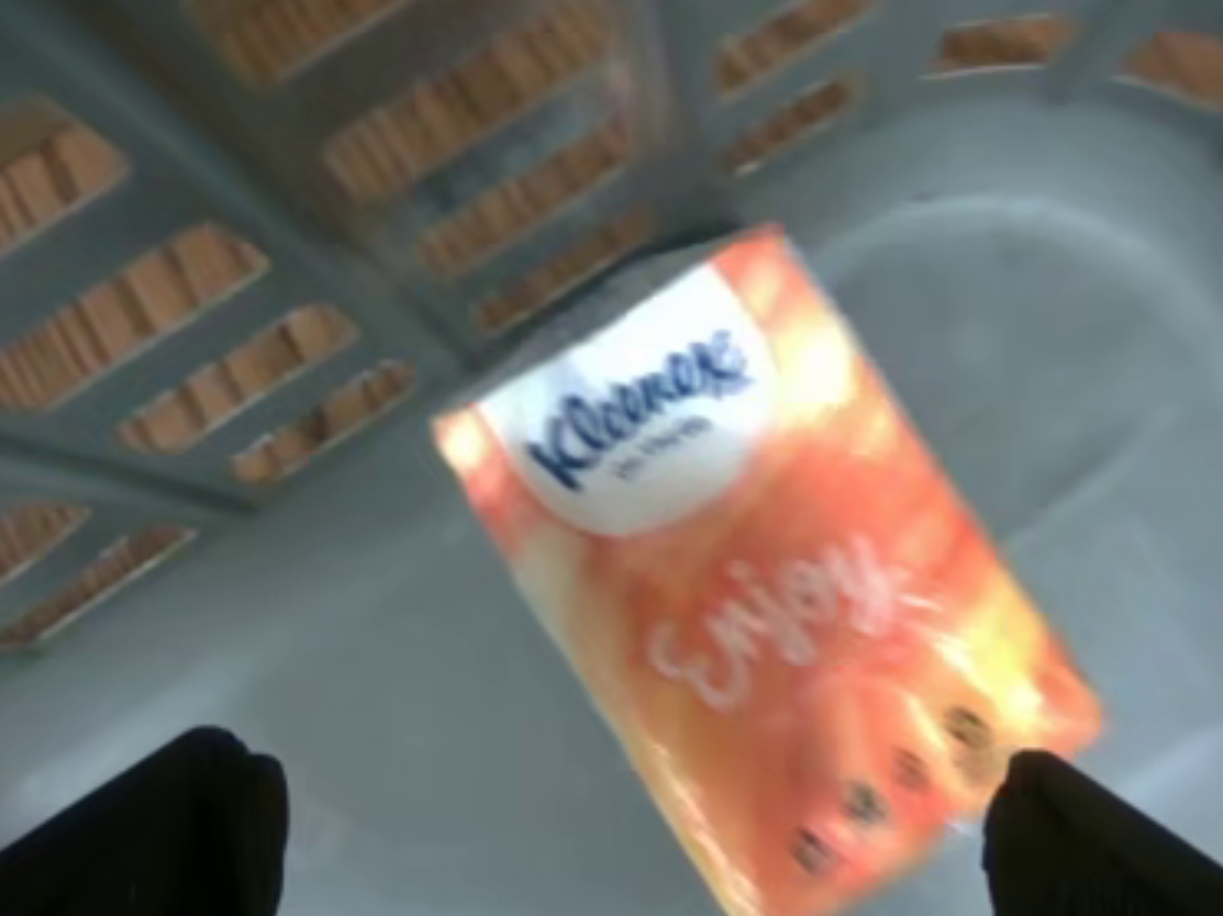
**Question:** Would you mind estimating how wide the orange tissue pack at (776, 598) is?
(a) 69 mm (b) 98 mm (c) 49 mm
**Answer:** c

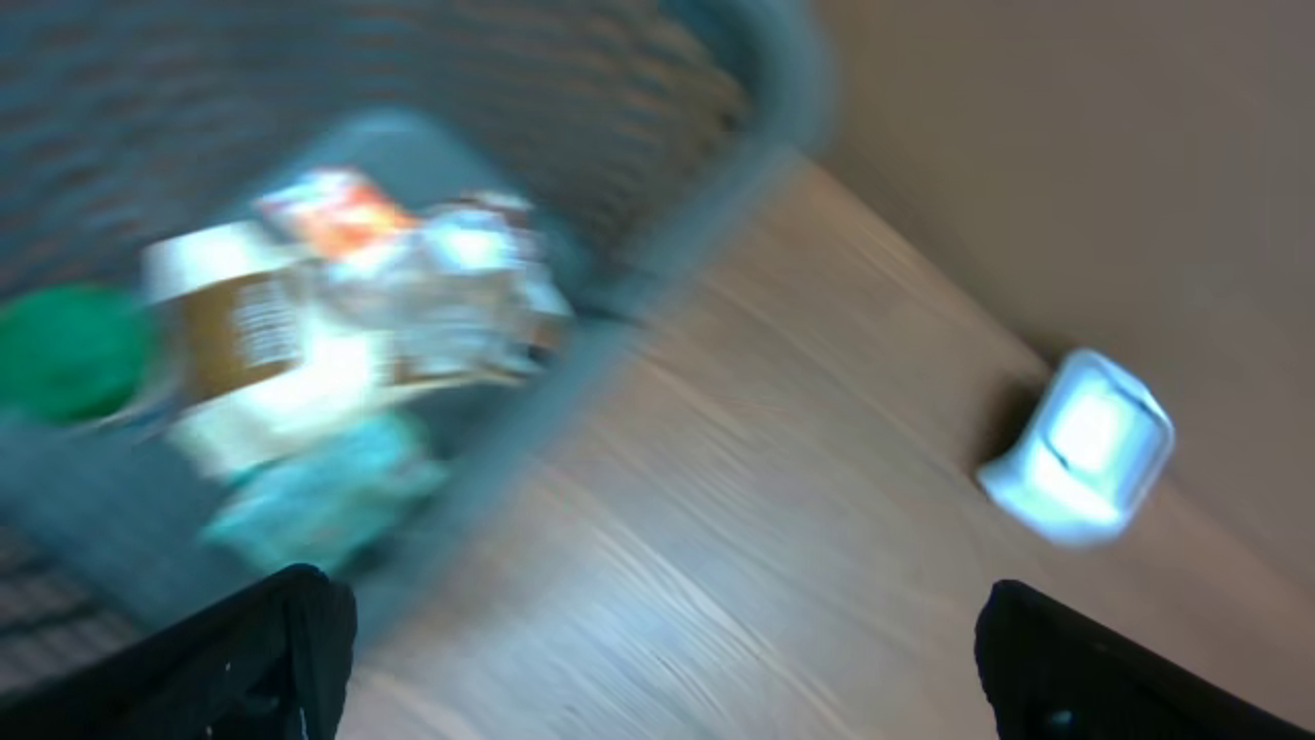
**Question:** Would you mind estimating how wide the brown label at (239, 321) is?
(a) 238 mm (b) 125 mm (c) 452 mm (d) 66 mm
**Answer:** d

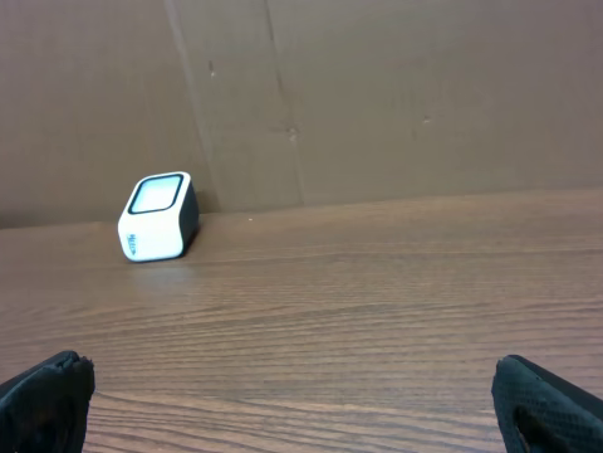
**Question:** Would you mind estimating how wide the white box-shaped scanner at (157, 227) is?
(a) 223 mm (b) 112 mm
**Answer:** b

